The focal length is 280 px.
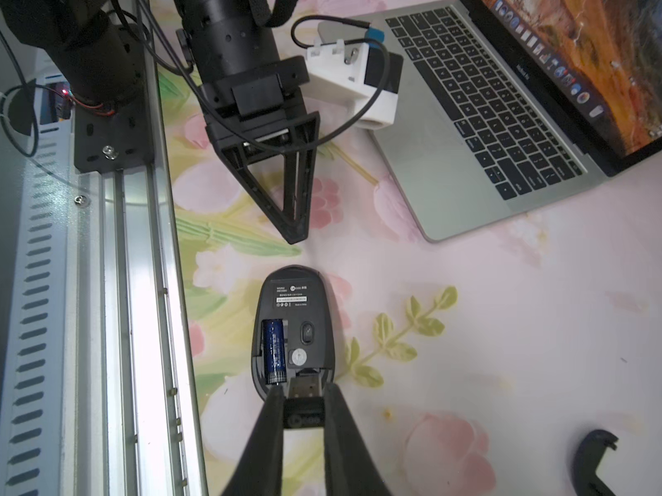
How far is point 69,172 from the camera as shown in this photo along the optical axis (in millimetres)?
246

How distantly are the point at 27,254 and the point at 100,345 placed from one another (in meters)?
0.107

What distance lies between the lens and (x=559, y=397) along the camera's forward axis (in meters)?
0.245

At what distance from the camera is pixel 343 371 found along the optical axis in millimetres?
225

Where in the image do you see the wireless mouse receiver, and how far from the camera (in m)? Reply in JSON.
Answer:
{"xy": [303, 418], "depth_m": 0.090}

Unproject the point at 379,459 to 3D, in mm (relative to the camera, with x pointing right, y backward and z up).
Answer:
(33, -209, -143)

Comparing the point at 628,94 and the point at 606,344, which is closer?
the point at 606,344

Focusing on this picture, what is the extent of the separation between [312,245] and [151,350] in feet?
0.512

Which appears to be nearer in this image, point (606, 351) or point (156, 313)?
point (156, 313)

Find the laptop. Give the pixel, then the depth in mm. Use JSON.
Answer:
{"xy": [436, 180], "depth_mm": 295}

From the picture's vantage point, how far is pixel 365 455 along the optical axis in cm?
6.7

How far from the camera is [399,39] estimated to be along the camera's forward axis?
0.368 m

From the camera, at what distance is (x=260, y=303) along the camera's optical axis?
0.690ft

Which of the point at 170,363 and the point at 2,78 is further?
the point at 2,78

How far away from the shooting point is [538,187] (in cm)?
30.8

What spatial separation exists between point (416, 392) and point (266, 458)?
0.634ft

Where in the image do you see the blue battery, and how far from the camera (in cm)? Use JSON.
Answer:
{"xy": [274, 350], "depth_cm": 19.6}

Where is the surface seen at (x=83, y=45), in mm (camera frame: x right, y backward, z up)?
(-218, -218, 166)

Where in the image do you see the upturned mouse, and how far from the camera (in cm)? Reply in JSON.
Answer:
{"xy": [290, 301], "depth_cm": 21.1}

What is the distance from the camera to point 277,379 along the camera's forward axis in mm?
189

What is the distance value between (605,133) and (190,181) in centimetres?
42.9
